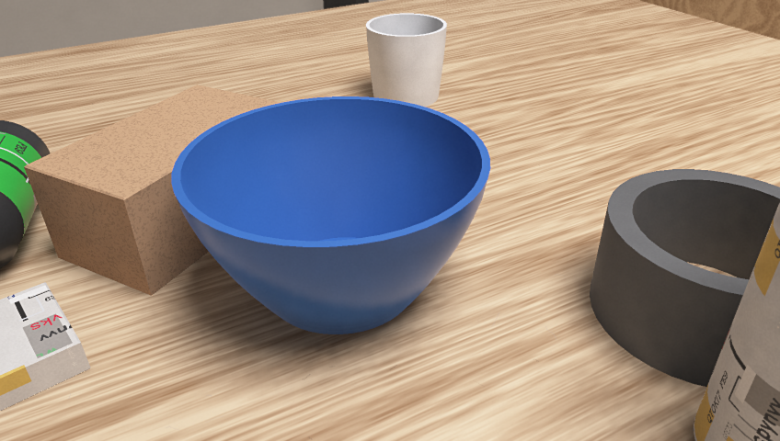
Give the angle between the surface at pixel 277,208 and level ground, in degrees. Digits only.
62
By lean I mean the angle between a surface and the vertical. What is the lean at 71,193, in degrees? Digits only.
0
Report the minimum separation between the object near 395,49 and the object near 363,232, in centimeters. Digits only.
14.5
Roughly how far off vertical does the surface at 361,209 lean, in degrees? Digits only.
30
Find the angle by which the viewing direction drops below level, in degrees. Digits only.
33
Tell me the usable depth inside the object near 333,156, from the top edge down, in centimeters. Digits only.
6.7
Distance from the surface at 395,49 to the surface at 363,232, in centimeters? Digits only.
18.2
